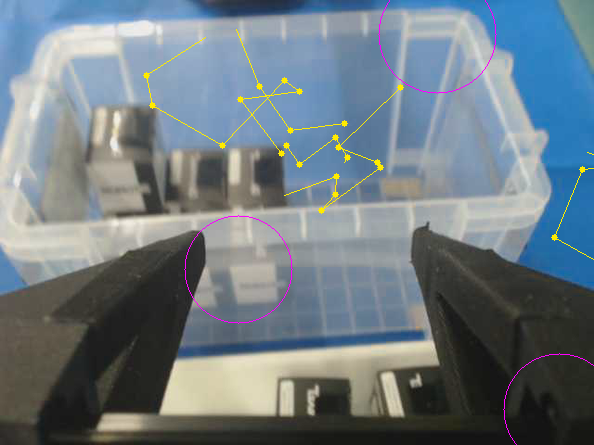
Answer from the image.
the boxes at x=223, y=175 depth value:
0.494 m.
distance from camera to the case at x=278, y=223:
0.330 m.
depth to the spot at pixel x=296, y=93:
0.480 m.
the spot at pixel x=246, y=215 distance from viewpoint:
0.327 m.
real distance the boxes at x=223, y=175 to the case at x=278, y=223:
0.176 m.
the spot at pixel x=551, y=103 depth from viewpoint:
0.599 m.
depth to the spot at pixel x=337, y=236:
0.333 m.
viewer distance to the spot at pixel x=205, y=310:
0.423 m.
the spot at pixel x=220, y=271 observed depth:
0.381 m.
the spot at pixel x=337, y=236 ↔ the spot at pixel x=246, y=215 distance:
0.051 m.
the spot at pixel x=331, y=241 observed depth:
0.356 m.
